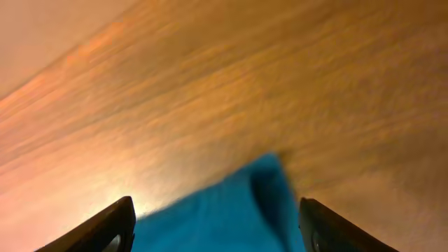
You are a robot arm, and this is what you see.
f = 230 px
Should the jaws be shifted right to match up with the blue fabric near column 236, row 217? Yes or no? Yes
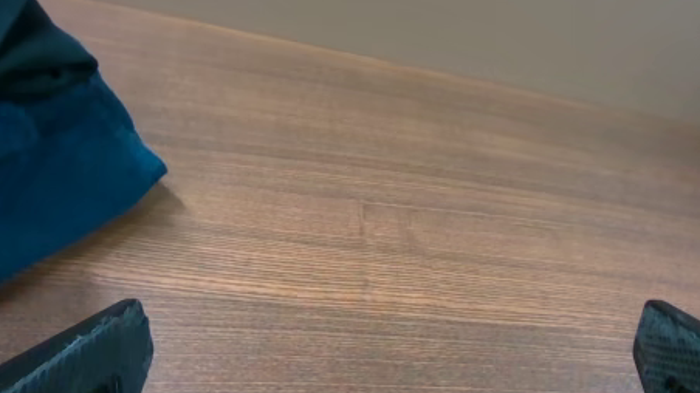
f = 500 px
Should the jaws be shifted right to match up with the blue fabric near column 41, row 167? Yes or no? No
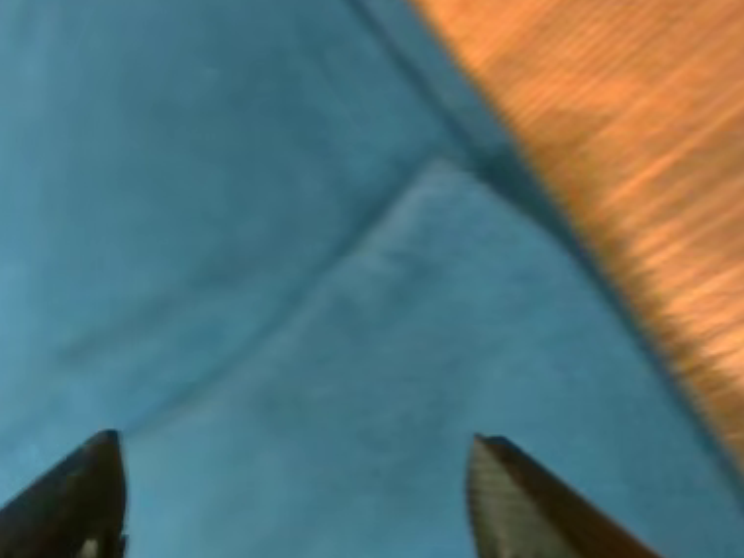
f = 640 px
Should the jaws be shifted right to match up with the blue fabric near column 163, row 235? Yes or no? No
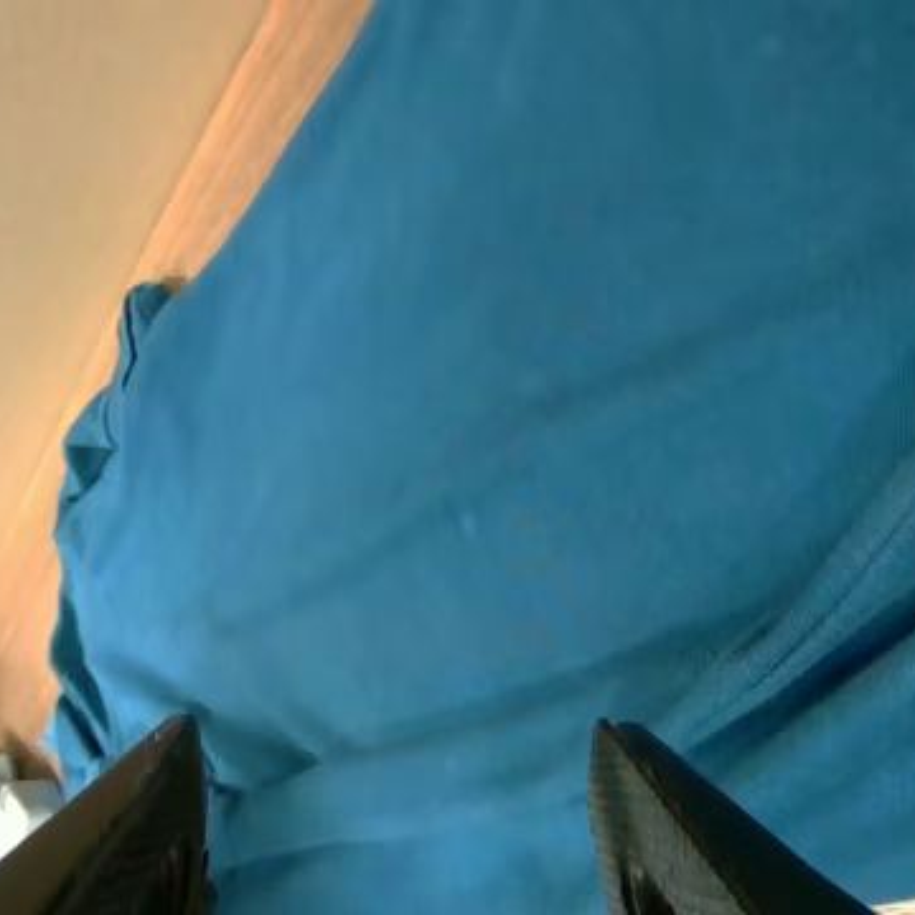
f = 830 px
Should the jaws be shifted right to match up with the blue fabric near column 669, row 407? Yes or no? Yes
